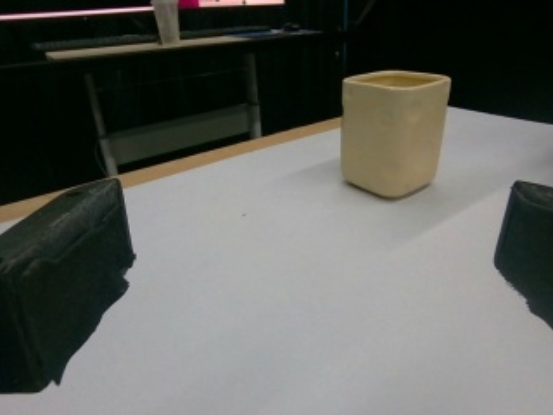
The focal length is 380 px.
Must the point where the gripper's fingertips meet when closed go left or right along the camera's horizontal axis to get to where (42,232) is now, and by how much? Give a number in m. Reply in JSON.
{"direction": "left", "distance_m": 0.056}

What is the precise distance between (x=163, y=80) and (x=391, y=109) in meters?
1.955

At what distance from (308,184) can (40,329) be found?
36.9 centimetres

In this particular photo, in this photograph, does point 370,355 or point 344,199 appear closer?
point 370,355

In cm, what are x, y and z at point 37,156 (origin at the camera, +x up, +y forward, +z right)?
(20.4, 151.8, -95.6)

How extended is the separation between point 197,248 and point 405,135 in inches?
8.23

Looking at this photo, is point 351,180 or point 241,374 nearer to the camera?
point 241,374

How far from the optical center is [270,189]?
41.9cm

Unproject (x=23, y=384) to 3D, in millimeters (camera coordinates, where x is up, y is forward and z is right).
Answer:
(-30, 64, -43)

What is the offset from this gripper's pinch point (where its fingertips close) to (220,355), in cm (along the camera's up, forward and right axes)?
(-8.4, 10.8, -4.6)

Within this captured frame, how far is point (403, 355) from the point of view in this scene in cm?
21.1

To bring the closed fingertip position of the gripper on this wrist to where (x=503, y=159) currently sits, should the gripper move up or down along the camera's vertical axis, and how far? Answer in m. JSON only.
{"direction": "up", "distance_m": 0.060}

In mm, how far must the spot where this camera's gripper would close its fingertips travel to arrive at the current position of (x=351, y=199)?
281

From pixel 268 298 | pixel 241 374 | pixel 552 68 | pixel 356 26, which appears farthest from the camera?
pixel 356 26

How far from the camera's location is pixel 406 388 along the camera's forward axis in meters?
0.193

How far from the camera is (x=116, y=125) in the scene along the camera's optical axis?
2.033 m

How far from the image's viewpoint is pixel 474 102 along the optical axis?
0.820m

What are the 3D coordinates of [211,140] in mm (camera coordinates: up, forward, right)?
(348, 1975, -337)

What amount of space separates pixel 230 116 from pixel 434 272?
1.802 meters

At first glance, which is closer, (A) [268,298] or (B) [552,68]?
(A) [268,298]

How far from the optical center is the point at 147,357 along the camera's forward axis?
0.221 meters

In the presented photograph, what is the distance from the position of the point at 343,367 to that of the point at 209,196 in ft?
0.824

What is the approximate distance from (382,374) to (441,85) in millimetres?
263

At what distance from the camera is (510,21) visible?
716mm

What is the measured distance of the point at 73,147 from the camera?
1.713 m

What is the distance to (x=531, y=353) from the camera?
0.207 meters

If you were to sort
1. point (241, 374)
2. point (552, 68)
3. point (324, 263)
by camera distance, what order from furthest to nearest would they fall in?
1. point (552, 68)
2. point (324, 263)
3. point (241, 374)
